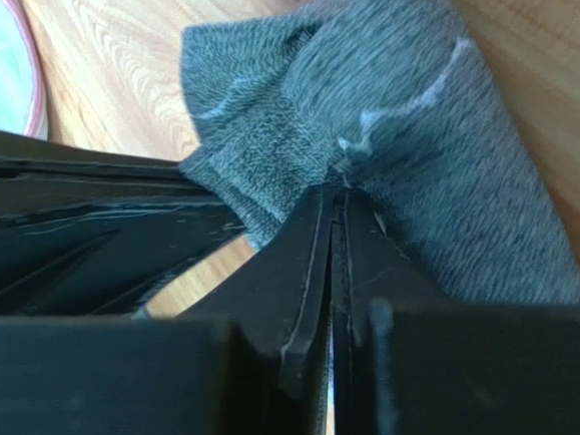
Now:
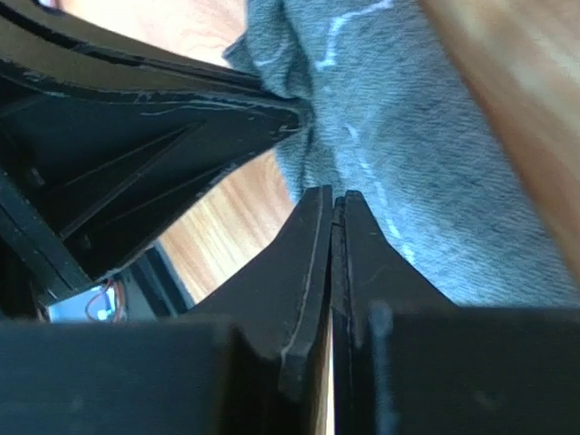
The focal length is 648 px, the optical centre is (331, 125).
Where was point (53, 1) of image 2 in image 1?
[38, 76]
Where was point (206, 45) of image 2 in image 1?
[168, 93]
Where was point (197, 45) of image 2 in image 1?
[161, 95]
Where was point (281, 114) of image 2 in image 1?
moved
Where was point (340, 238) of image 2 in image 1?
on the gripper
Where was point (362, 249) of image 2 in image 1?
on the gripper
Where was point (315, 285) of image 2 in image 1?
on the gripper
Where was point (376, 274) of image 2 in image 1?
on the gripper
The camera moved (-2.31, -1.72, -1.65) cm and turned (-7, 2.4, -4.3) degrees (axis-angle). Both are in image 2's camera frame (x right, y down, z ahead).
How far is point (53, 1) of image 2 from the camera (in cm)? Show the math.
Match in image 1: (38, 76)
Lens distortion: small
With the camera's turn undone = (38, 76) rotated by (7, -2.4, 4.3) degrees = (6, -31)
Disparity in x = 6 − 53 = -47 px
Pixels from centre = 6 − 331 = -325 px
Depth = (focal length × move right − pixels from centre × move ahead) / disparity = (648 × (-2.31) − (-325) × (-1.65)) / (-47) = (-1496.88 − 536.25) / (-47) = -2033.13 / (-47) = 43.3 cm
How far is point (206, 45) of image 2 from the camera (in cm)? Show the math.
Match in image 1: (168, 93)
Lens distortion: small
With the camera's turn undone = (168, 93) rotated by (7, -2.4, 4.3) degrees = (142, -2)
Disparity in x = 142 − 206 = -64 px
Pixels from centre = 142 − 331 = -189 px
Depth = (focal length × move right − pixels from centre × move ahead) / disparity = (648 × (-2.31) − (-189) × (-1.65)) / (-64) = (-1496.88 − 311.85) / (-64) = -1808.73 / (-64) = 28.3 cm
